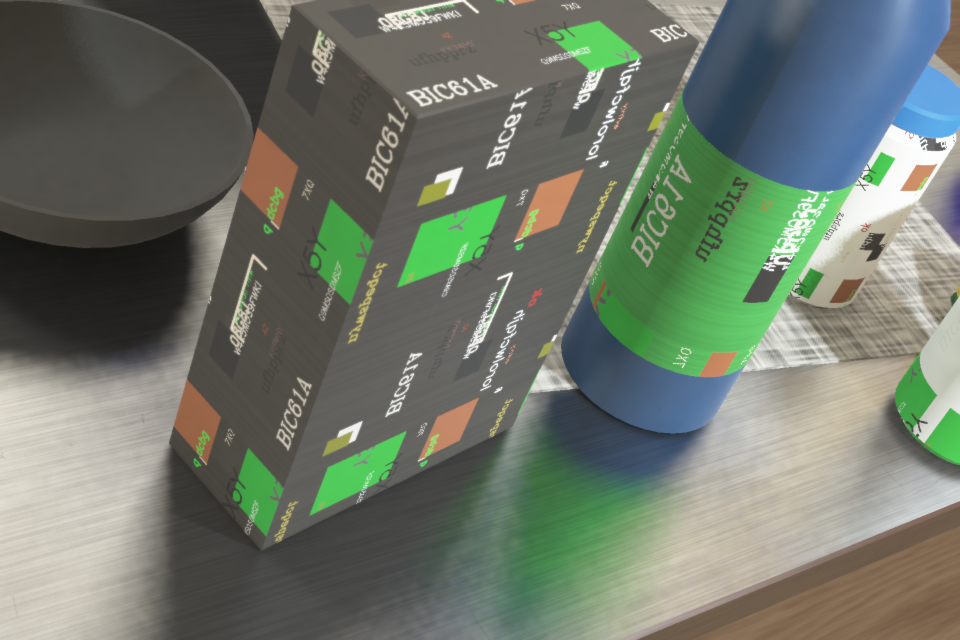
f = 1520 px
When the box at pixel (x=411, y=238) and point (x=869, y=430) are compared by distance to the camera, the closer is the box at pixel (x=411, y=238).
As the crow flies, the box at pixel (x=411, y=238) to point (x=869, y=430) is 37 cm.
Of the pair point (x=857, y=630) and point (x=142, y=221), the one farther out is point (x=857, y=630).
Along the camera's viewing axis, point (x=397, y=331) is 57 cm out.
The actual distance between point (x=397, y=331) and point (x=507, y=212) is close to 6 cm.
